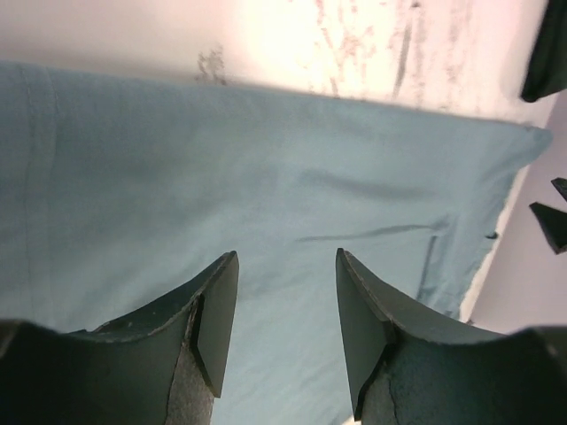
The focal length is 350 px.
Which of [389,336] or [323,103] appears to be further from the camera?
[323,103]

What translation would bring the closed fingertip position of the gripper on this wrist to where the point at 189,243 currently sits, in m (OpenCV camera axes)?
(-0.049, -0.004, 0.029)

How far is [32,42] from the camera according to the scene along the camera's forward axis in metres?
0.109

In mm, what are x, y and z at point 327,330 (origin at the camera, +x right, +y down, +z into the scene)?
(35, 105, 313)

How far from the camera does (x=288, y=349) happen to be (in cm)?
27.7

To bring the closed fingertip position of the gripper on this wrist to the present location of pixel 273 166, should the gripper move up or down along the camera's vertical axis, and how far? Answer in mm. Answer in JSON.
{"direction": "up", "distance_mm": 46}

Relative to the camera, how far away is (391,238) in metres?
0.330

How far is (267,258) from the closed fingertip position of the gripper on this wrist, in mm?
74

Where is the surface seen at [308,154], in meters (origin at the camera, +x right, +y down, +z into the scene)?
(0.013, -0.037, 0.214)

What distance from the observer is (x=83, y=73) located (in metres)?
0.120

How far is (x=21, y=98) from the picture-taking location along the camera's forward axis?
0.364 feet

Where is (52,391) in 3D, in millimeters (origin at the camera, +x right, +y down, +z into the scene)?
(-26, 20, 39)

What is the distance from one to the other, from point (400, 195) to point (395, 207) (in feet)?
0.039

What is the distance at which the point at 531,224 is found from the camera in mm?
686

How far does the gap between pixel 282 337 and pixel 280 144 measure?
15.0 centimetres

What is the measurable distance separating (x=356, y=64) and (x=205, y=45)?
105 mm

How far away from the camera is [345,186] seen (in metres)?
0.253

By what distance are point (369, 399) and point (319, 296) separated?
19.3 cm

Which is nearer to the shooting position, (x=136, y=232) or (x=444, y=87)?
(x=136, y=232)

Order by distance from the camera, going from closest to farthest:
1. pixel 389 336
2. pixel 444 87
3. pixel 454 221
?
pixel 389 336 → pixel 444 87 → pixel 454 221

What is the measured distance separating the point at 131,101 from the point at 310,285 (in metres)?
0.180

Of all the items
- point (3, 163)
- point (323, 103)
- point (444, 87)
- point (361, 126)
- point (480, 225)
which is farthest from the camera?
point (480, 225)

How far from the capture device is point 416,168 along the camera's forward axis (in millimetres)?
318

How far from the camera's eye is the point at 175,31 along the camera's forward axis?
0.447 feet

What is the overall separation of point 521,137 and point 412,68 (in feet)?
1.026

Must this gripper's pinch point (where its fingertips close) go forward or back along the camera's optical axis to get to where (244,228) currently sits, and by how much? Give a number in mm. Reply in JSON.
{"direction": "forward", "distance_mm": 51}
